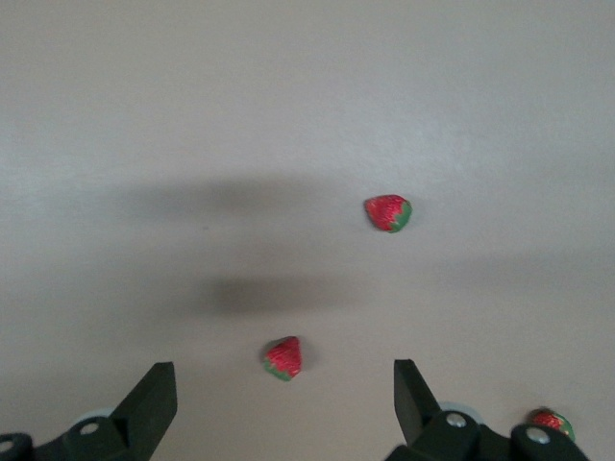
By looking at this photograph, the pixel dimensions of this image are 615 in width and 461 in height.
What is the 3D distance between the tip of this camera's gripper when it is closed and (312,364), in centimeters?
19.5

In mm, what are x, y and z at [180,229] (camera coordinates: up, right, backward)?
(3, -115, -330)

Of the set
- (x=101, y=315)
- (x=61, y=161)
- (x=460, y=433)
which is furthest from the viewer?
(x=101, y=315)

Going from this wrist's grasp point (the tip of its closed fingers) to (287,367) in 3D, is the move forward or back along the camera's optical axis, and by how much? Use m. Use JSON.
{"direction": "forward", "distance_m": 0.158}

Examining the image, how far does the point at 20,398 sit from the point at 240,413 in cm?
21.3

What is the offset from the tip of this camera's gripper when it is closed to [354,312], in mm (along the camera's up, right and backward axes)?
(-14, 51, -175)

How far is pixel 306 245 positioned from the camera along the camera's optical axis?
330mm

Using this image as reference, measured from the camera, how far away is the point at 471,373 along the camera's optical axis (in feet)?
1.132

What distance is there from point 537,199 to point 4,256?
1.571ft

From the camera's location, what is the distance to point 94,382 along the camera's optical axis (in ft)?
1.159

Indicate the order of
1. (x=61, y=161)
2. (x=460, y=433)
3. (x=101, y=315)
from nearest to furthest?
(x=460, y=433)
(x=61, y=161)
(x=101, y=315)

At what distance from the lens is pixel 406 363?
14.1 centimetres

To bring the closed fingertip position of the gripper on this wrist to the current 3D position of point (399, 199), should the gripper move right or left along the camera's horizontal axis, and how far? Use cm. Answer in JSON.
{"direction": "right", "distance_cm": 8.4}

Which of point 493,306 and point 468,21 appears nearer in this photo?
point 468,21

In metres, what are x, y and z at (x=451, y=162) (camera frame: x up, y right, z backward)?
(0.059, 0.121, -0.317)

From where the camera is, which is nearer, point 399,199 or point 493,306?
point 399,199

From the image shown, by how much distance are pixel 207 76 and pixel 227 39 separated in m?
0.034

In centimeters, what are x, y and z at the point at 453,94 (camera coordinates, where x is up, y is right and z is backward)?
(11.5, 11.9, -30.8)

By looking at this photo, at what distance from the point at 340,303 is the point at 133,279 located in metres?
0.190

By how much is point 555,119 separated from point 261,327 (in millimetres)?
312

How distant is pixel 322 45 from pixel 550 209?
241 mm

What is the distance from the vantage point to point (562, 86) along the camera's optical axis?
1.003 feet

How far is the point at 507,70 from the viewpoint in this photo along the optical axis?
30.5 cm

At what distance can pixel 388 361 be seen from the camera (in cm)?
34.5

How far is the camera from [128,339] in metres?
0.346

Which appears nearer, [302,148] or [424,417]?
[424,417]

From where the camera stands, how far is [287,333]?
0.343 meters
